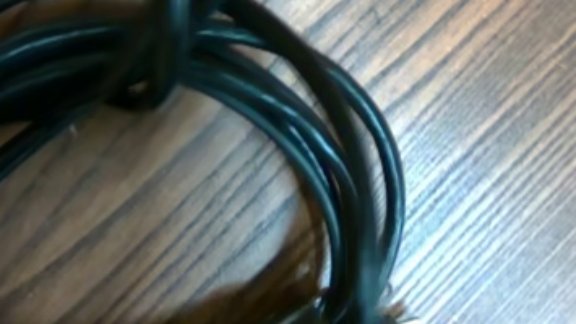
**Question:** I need the actual distance from pixel <96, 227> to pixel <510, 115>, not the on-screen one.
**Answer:** 0.124 m

**Question:** Find the distance between pixel <565, 153> and pixel <109, 156>.
**Answer:** 0.142 m

**Question:** Checking: how far is pixel <510, 115> from my camera right now?
**Answer:** 0.159 m

**Question:** How far from the camera would you say pixel <232, 130> is?
**Answer:** 0.140 m

**Question:** Say whether pixel <96, 227> sits closer to the lens than pixel <554, 106> does.
**Answer:** yes

